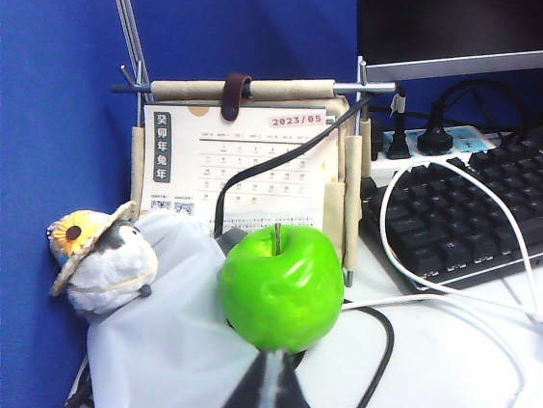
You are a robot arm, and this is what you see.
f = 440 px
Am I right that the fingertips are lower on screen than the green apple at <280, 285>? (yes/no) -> yes
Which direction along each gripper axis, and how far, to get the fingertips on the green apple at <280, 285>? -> 0.5in left, 3.8in down, 5.1in forward
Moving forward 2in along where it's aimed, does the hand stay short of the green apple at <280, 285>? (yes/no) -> yes
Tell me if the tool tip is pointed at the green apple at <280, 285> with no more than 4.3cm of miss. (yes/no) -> no
